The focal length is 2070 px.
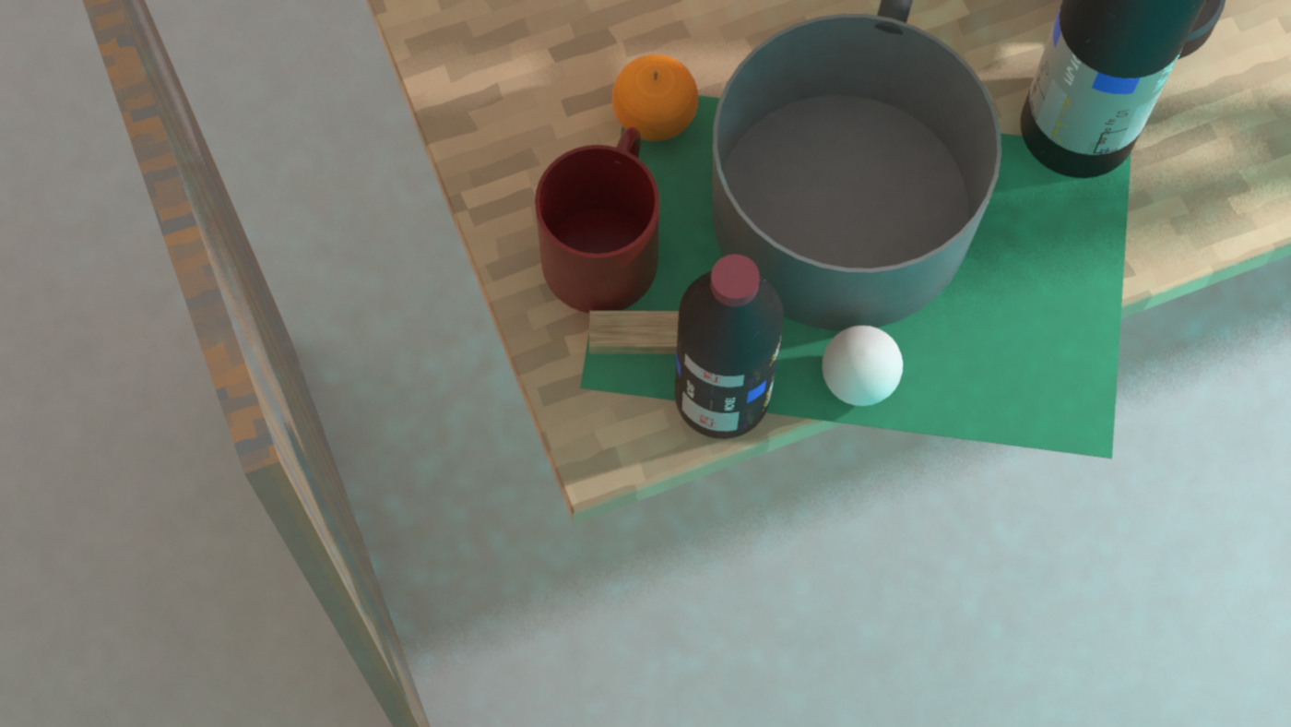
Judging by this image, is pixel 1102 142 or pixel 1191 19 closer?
pixel 1191 19

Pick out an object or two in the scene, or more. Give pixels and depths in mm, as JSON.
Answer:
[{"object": "bottle", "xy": [727, 349], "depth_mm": 1327}, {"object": "ball", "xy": [862, 365], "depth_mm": 1438}]

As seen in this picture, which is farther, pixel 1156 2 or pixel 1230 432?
pixel 1230 432

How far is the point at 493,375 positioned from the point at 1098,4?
1125 millimetres

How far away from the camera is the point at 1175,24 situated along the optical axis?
1342mm

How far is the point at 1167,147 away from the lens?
156.0cm

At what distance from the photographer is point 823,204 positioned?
1537 millimetres

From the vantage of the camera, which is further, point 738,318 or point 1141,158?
point 1141,158

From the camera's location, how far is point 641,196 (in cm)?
148.4

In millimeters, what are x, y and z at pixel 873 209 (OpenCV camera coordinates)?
(169, -114, 1536)

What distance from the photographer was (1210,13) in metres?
1.561

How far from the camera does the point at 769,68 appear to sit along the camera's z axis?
1.496 m

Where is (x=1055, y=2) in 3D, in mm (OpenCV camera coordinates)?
(318, -280, 1604)

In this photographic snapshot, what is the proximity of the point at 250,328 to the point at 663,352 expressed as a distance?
30.4 centimetres

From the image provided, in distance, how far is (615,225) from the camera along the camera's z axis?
1.530 m

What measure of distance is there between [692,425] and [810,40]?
0.290 m

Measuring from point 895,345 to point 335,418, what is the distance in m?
1.012

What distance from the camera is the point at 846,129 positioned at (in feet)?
5.115
